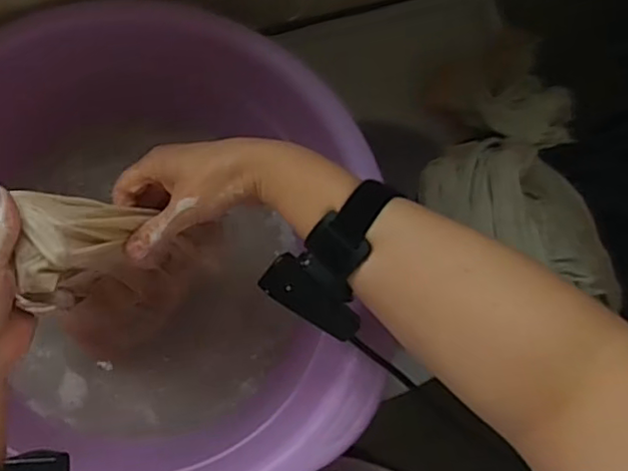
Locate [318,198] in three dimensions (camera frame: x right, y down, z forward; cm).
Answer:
(0.0, -2.4, 39.8)

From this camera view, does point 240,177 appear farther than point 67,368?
No

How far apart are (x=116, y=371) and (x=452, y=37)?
51.5 cm

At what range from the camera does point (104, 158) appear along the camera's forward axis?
2.011ft

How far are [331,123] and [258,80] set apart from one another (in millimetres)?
79

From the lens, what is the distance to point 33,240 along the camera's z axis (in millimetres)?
375

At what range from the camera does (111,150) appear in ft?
2.00

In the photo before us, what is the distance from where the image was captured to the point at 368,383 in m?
0.47

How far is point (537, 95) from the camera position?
67.6 centimetres

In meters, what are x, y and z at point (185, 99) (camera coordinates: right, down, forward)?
(-0.124, -0.131, 0.576)

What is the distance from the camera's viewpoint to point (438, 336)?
366mm

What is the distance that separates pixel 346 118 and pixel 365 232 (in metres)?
0.17

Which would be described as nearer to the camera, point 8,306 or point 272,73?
point 8,306

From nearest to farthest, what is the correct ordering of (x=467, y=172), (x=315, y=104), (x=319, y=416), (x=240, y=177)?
(x=240, y=177), (x=319, y=416), (x=315, y=104), (x=467, y=172)

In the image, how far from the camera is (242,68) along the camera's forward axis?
1.785 feet

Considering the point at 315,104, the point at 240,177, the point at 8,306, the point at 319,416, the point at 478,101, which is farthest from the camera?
the point at 478,101

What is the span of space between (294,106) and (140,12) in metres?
0.16

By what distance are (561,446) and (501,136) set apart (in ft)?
1.29

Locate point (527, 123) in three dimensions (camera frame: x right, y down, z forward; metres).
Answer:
(0.200, -0.110, 0.652)

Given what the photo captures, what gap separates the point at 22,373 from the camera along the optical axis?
53.7 cm

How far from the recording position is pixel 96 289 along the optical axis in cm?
53.2

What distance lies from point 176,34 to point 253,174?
209 mm
